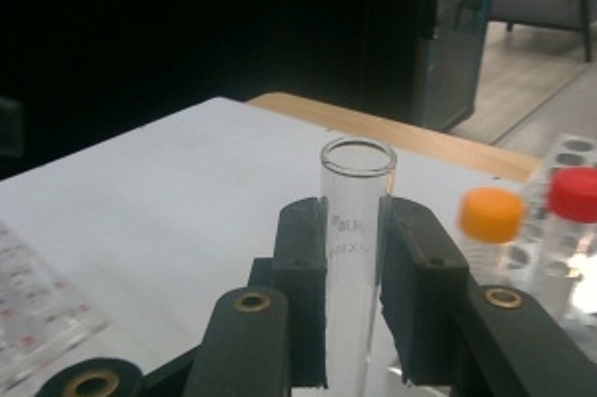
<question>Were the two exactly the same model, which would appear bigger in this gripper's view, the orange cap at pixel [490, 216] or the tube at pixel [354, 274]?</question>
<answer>The tube</answer>
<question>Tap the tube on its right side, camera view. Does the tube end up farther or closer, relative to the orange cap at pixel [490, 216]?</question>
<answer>Farther</answer>
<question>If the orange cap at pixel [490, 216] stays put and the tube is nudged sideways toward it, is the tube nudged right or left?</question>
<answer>Right</answer>
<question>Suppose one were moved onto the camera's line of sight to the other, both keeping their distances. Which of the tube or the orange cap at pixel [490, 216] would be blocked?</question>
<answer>The orange cap</answer>
